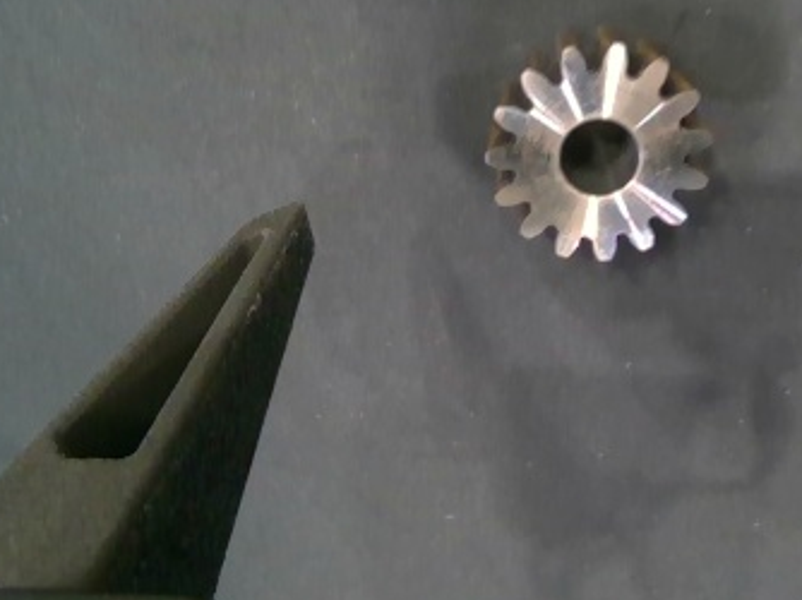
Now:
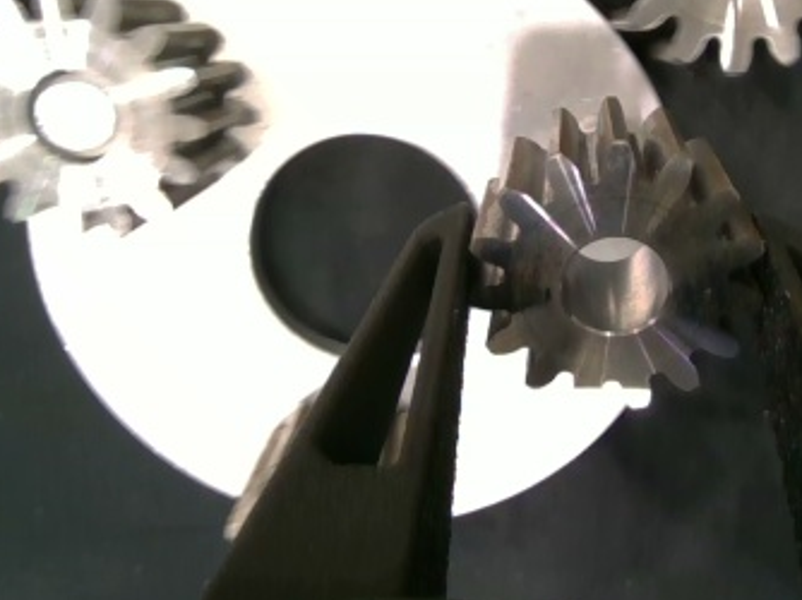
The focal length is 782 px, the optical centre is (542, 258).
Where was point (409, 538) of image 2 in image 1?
on the gripper
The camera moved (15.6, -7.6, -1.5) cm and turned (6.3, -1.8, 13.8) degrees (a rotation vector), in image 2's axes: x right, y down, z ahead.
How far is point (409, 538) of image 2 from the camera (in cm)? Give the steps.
Same point in image 1: it moves with the camera, so can't triangulate
Depth by eye ≈ 6.9 cm
